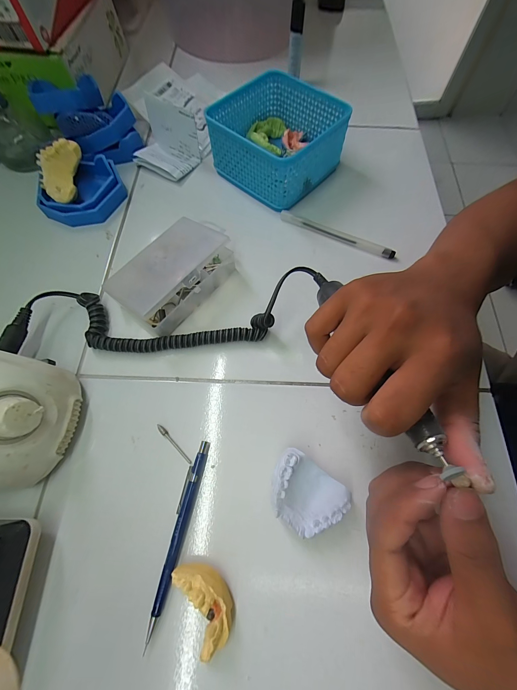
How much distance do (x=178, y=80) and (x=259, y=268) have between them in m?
0.323

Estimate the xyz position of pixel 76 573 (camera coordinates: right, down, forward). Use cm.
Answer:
(-13.9, 17.6, 20.0)

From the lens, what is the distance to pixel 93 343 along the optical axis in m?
0.267

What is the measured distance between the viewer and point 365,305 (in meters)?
0.154

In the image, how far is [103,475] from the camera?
0.224 m

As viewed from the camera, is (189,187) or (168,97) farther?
(168,97)

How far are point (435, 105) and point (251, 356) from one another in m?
2.163

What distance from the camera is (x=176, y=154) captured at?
1.277 feet

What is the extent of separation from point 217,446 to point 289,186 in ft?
0.963

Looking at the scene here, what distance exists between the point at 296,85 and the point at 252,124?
0.068 m

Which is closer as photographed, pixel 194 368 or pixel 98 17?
pixel 194 368

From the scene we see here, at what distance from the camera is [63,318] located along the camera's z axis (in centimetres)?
29.4

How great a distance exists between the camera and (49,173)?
33.6 cm

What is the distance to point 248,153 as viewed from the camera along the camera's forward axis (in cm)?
31.0

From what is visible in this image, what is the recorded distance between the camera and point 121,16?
52.1 centimetres

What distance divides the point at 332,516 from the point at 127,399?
0.205 m

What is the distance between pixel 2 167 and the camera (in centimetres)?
38.0

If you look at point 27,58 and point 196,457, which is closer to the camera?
point 196,457

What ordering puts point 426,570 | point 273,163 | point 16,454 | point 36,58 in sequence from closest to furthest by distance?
point 426,570 < point 16,454 < point 273,163 < point 36,58

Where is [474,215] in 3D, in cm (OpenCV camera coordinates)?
(20.4, -11.9, 25.3)

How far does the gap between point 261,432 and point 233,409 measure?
0.034 meters

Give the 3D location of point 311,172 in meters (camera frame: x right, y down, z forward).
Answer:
(0.064, -0.204, 0.335)

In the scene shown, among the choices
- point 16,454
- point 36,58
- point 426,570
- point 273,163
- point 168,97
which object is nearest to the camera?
point 426,570
